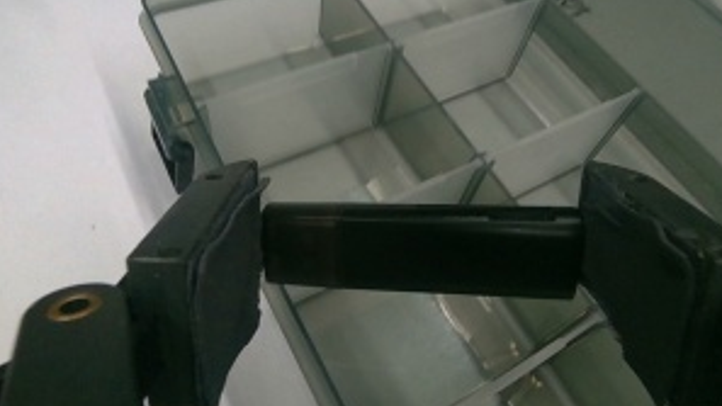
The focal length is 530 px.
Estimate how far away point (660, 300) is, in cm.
6.7
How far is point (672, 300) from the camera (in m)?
0.065
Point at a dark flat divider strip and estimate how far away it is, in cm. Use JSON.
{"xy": [407, 251], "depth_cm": 8.6}
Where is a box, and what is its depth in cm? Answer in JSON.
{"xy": [261, 18], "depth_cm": 19.0}
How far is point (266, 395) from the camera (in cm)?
14.3
